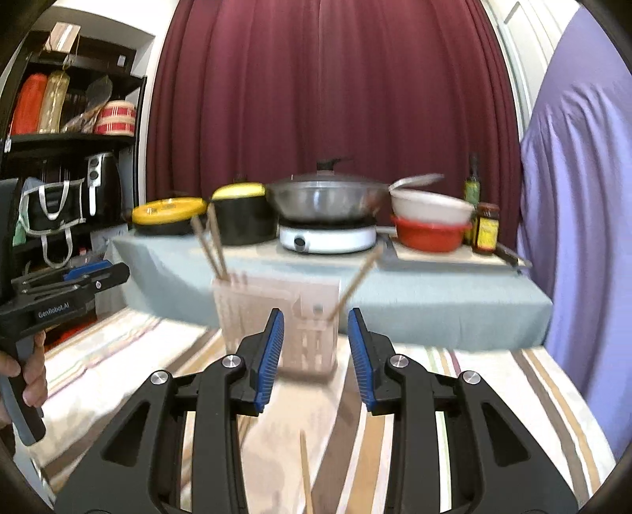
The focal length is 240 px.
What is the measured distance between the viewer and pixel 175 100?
0.94 meters

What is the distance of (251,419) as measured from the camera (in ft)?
0.83

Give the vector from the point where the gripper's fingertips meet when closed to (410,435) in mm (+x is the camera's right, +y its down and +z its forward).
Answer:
(23, 10, -82)

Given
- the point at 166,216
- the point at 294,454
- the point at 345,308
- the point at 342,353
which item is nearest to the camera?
the point at 294,454

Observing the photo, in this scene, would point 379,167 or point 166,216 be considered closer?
point 166,216

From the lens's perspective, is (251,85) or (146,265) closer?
(146,265)

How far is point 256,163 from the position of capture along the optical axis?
3.315 feet

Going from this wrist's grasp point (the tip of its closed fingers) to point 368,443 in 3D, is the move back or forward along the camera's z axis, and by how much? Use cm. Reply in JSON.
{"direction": "forward", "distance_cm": 8.9}

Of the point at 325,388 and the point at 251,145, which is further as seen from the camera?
the point at 251,145

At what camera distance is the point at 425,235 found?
0.52 m

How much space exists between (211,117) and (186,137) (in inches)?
7.28

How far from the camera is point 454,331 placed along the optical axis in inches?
16.49

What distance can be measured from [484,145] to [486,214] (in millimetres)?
384

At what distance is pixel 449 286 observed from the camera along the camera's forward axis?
0.45 meters

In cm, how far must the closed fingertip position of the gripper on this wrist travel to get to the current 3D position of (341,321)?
35.3

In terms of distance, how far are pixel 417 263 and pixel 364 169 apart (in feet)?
1.73

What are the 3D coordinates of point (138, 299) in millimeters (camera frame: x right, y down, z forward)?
(-591, 149, 642)

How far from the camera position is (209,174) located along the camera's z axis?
1.05 m

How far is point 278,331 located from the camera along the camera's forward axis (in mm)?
106

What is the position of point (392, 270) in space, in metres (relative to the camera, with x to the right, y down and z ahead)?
(0.167, 0.034, 0.513)

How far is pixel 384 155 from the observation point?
0.88m

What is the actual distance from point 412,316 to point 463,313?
108 millimetres

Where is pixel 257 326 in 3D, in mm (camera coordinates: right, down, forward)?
(-83, 101, 326)

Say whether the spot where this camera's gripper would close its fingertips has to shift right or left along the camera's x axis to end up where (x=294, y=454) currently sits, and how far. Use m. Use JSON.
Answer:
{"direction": "left", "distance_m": 0.026}

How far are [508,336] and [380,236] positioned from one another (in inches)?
17.73

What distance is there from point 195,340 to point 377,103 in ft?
3.23

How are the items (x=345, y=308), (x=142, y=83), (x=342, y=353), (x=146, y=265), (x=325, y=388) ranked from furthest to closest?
(x=142, y=83), (x=146, y=265), (x=345, y=308), (x=342, y=353), (x=325, y=388)
